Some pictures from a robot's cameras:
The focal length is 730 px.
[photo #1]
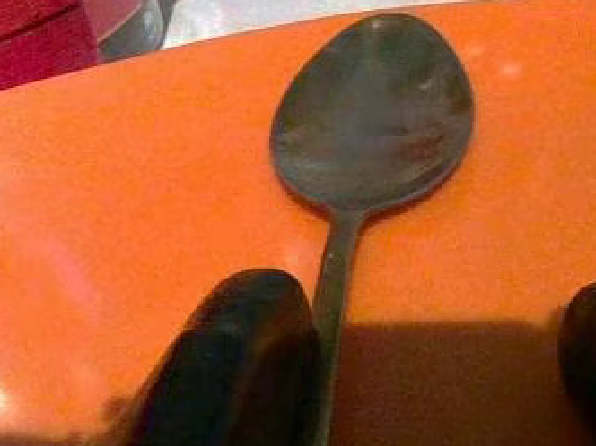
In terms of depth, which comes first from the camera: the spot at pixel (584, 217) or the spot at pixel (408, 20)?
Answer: The spot at pixel (584, 217).
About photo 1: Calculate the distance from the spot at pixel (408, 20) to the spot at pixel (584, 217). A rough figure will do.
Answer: Approximately 5 cm.
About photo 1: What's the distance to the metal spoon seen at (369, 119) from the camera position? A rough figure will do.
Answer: Approximately 13 cm.
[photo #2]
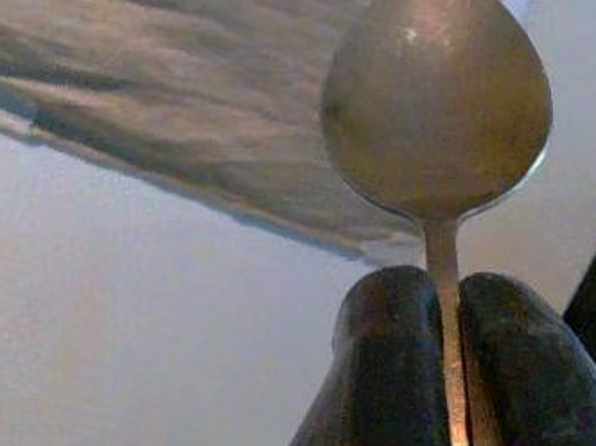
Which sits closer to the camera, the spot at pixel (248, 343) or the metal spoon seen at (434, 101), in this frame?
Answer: The metal spoon seen at (434, 101).
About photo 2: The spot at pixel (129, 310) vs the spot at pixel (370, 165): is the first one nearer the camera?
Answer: No.
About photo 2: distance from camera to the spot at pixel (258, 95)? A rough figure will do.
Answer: Approximately 43 cm.
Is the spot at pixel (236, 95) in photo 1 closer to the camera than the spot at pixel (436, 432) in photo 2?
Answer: No.
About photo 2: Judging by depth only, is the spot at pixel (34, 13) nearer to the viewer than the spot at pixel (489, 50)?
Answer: No.
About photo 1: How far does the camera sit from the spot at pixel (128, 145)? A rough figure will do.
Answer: Approximately 15 cm.
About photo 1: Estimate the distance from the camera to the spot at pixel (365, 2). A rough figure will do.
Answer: Approximately 22 cm.
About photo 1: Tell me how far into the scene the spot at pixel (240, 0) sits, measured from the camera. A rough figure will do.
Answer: Approximately 24 cm.
